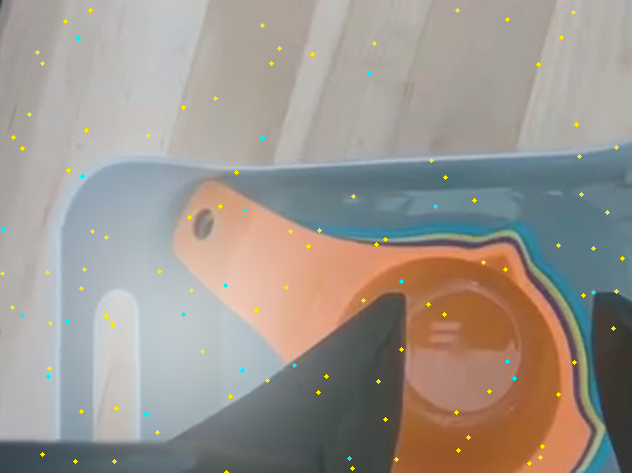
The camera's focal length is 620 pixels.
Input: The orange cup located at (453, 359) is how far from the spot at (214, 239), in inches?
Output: ~3.3 inches.
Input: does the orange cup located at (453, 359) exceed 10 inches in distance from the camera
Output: No.
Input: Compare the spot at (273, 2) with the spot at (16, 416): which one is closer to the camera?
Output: The spot at (273, 2).
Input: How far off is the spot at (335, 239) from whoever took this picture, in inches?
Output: ~7.1 inches.
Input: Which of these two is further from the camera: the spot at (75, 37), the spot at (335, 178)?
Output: The spot at (75, 37).
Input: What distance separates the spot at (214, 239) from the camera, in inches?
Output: ~8.0 inches.
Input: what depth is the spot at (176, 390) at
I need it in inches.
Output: ~9.4 inches.
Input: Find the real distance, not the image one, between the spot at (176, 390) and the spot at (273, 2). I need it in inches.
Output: ~6.2 inches.
